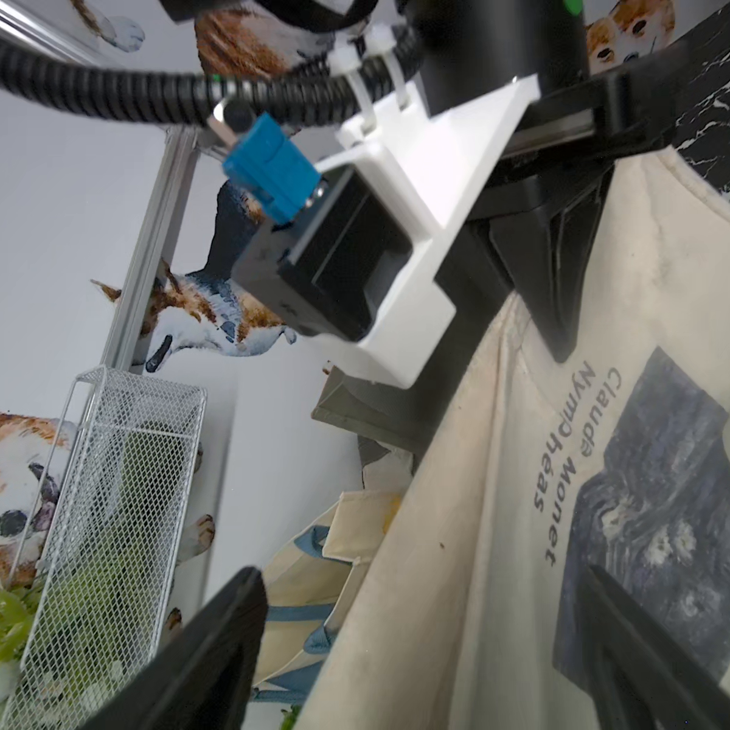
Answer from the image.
The bag @ (316, 571) sits forty-eight centimetres from the camera.
The left/right gap between the gripper fingers and the bag @ (316, 571) measures thirteen centimetres to the left.
